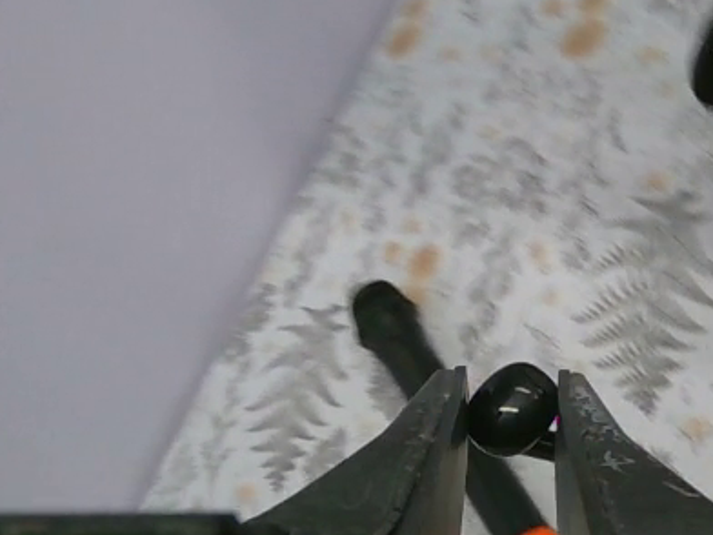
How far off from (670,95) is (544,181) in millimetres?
112

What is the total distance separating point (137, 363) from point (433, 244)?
10.50 inches

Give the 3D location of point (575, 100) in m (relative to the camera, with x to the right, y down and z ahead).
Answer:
(0.173, -0.131, 0.598)

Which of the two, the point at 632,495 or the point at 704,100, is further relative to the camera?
the point at 704,100

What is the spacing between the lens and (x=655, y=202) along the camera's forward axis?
1.682 feet

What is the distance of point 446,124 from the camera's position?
679 mm

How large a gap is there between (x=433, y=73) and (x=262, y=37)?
0.151 metres

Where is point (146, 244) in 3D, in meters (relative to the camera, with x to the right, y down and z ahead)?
(-0.163, -0.018, 0.680)

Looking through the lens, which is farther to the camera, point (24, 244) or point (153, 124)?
point (153, 124)

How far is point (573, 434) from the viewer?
0.103m

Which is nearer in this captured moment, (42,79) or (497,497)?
(497,497)

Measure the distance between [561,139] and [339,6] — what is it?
28.3 cm

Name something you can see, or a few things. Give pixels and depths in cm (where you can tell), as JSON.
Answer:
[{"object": "black marker", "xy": [415, 370]}, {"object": "small black earbud", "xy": [513, 408], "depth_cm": 13.9}]

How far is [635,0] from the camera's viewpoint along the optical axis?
0.602 meters

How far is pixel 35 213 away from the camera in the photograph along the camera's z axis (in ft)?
2.032

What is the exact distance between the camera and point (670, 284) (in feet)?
1.573

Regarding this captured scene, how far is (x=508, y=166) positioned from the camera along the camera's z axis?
2.013ft

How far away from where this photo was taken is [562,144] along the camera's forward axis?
23.11 inches
